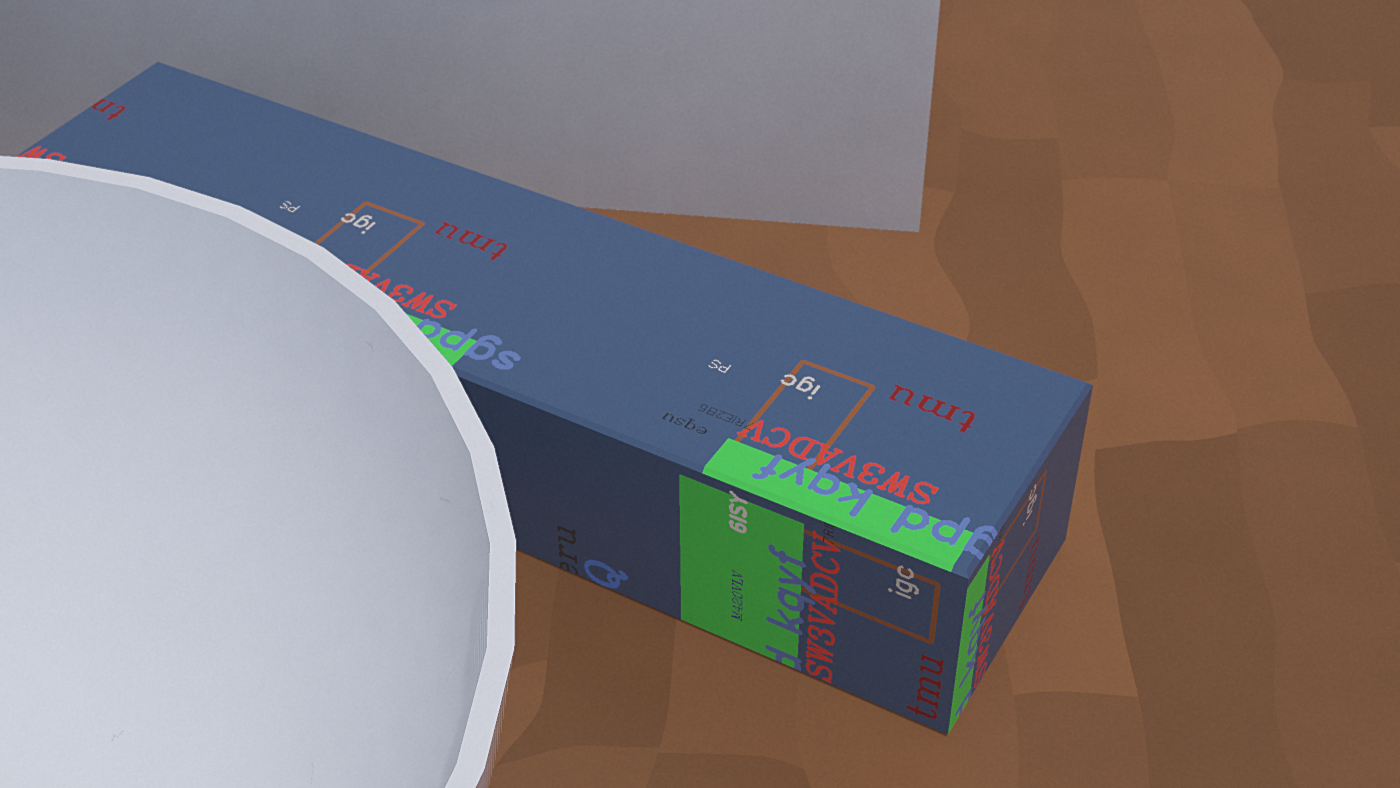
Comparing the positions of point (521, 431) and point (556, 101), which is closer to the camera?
point (521, 431)

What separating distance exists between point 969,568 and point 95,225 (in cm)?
13.7

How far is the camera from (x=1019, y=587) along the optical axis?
12.04 inches

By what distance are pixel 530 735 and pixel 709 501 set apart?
4.6cm

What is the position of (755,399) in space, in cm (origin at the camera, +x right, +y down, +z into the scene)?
(0.9, 0.1, 30.0)

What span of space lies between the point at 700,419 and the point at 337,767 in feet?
0.253

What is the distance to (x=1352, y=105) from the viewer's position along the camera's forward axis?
1.415 ft

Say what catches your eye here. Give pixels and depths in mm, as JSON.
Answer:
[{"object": "box", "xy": [672, 399], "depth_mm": 300}]

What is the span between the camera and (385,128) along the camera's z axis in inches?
15.56

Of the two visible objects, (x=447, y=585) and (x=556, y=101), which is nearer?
(x=447, y=585)

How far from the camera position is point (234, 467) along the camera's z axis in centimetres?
28.4

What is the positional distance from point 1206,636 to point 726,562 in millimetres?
81

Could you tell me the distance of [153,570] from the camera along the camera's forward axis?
29.1 cm

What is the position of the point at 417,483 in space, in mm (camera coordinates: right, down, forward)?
(-38, 12, 254)

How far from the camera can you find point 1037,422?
0.296 m

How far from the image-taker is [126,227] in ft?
0.912

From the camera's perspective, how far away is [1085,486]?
1.108 ft

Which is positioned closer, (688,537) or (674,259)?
(688,537)
